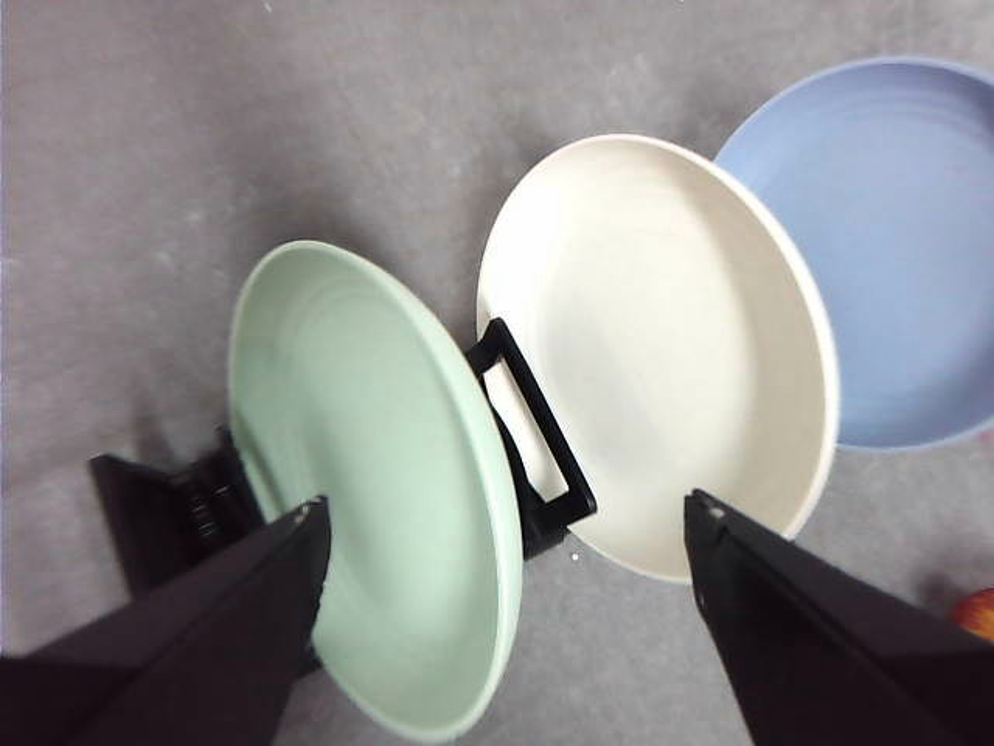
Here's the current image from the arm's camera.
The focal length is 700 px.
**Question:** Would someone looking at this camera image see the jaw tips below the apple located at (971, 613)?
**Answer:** no

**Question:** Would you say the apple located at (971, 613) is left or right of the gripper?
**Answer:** right

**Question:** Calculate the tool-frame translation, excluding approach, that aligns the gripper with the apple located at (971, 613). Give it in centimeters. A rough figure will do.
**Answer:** right: 26, down: 20

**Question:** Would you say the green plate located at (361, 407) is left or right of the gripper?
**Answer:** left

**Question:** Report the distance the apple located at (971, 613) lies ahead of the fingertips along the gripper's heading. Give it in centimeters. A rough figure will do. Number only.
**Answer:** 21

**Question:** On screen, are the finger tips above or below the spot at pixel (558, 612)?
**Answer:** above

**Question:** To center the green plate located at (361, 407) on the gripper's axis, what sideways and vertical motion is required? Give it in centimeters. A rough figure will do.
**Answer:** left: 6, down: 5

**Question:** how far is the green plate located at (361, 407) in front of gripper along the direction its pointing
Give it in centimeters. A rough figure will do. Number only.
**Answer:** 17

